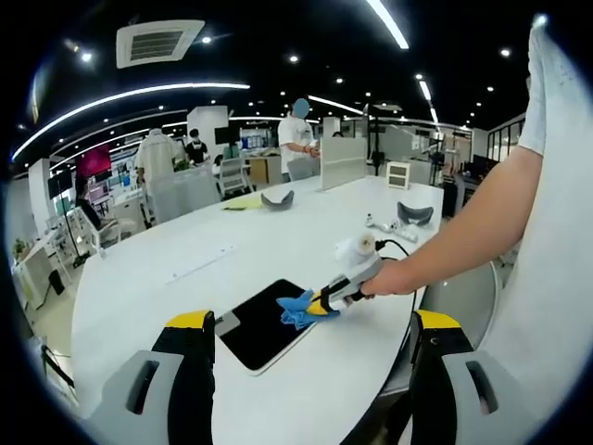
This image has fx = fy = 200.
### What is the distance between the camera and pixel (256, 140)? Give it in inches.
about 211.5 in

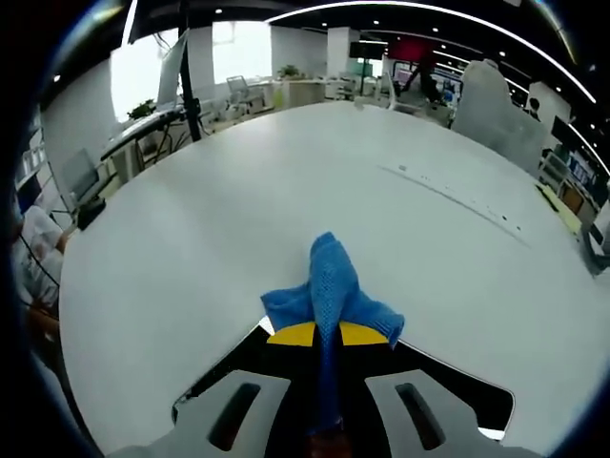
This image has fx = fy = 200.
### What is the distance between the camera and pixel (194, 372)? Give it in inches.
about 3.9 in

